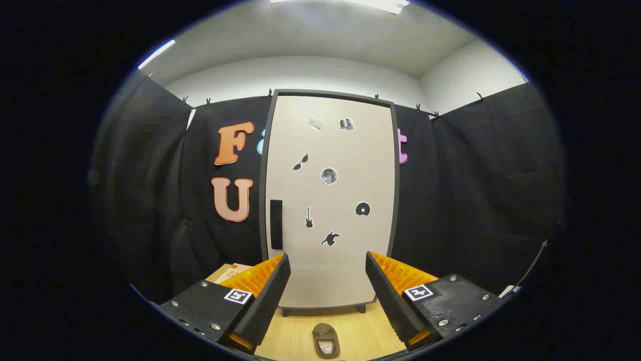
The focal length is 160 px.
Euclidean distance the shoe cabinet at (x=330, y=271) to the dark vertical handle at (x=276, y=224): 20.3 centimeters
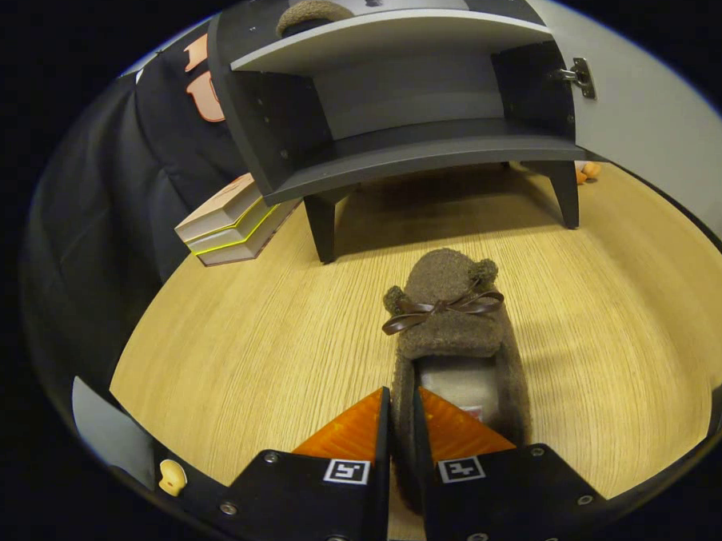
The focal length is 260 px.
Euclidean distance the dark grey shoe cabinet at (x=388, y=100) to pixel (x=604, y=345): 48.0 centimeters
